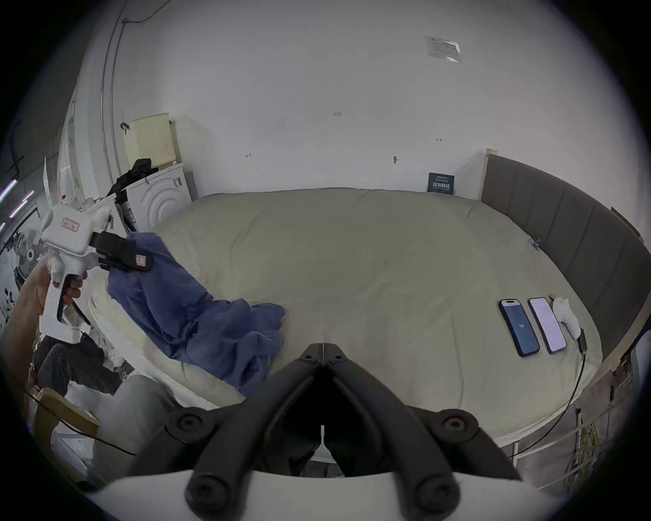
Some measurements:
Check if the spot at pixel [336, 354] is closer to camera than the spot at pixel [228, 192].
=> yes
Looking at this photo, what's the depth of the spot at pixel [334, 163]? [centimeters] Round it. Leave out the unit.
=> 108
How much farther away does the spot at pixel [465, 232] sit than the spot at pixel [227, 384]? [centimeters] Round it. Leave out the unit.
=> 32
Find the depth of the spot at pixel [397, 162]. [centimeters] Round it. Leave out the unit.
=> 100
depth from camera for the spot at pixel [404, 171]
[centimeters] Round it. Leave out the unit.
=> 102
